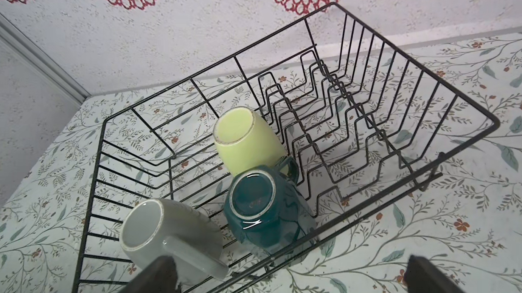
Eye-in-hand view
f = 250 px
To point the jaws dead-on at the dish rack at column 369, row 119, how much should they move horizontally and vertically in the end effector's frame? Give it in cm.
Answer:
It's 12.5 cm right and 8.3 cm down.
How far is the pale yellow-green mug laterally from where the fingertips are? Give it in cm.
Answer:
Looks like 5.0 cm left.
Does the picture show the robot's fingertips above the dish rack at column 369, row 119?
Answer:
No.
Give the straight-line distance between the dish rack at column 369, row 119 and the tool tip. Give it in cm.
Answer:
My estimate: 33.5 cm.
